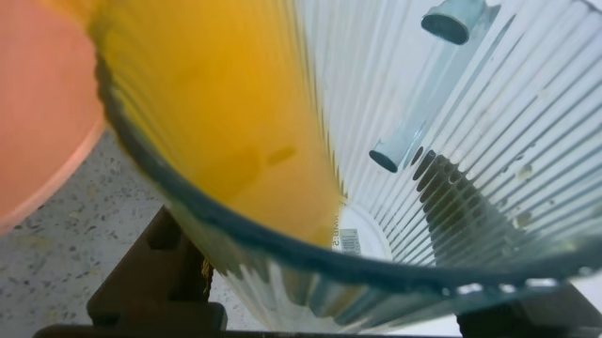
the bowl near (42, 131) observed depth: 7.5cm
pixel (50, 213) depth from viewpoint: 13.4cm
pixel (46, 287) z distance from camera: 13.3cm
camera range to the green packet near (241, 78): not in the image
